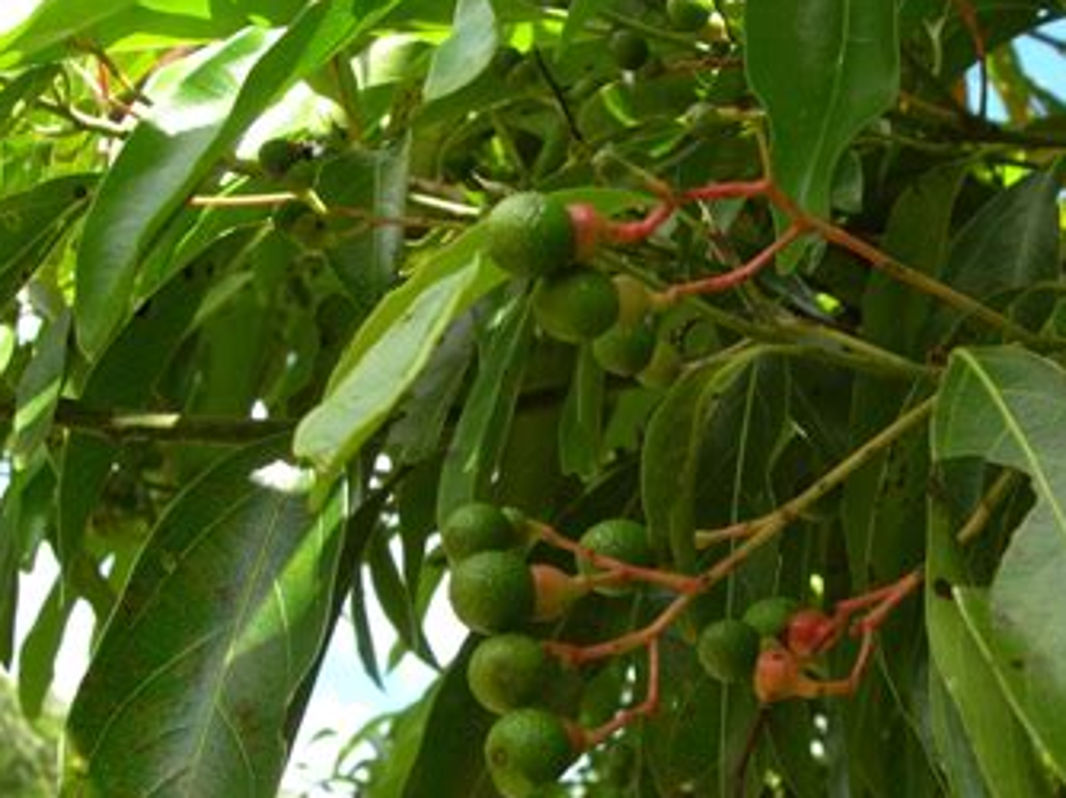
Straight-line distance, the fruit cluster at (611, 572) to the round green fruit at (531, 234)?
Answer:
It's about 6 cm.
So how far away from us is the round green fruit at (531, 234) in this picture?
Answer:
Approximately 47 cm.
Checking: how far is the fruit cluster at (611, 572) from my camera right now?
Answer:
Roughly 50 cm from the viewpoint.
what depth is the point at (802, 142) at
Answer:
About 50 cm from the camera.
